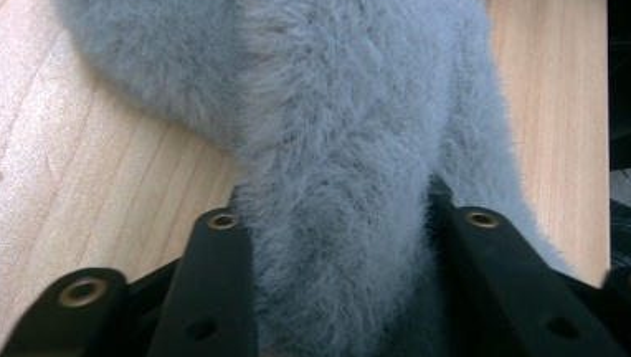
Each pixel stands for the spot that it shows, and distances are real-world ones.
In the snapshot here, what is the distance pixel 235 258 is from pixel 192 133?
1.73 inches

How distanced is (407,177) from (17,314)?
9.7cm

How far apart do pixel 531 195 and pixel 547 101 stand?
0.057m

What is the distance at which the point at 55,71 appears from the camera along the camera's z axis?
0.318ft

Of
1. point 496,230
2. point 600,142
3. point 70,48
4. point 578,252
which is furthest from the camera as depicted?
point 600,142

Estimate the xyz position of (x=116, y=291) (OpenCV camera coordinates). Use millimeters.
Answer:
(-32, 18, 57)

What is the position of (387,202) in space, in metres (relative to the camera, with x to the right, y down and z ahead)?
(0.016, 0.005, 0.080)

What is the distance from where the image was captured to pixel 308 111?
0.262 feet

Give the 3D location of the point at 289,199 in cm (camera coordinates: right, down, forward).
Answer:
(-0.6, 0.5, 7.9)

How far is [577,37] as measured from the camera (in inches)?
8.37

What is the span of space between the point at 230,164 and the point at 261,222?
0.025 meters

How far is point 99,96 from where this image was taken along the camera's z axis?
9.9 cm

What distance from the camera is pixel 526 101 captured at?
0.589 feet

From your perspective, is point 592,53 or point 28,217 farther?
point 592,53

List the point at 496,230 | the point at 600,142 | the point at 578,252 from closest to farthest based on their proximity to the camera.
1. the point at 496,230
2. the point at 578,252
3. the point at 600,142

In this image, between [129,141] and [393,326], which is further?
[129,141]

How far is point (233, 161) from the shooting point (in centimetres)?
9.7

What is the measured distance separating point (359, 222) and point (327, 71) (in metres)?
0.034

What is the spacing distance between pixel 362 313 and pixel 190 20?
0.086 metres

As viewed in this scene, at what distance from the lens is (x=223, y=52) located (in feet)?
0.318

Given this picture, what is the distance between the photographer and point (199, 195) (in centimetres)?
10.5

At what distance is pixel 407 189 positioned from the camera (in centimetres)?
8.3

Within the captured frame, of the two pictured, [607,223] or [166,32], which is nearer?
[166,32]
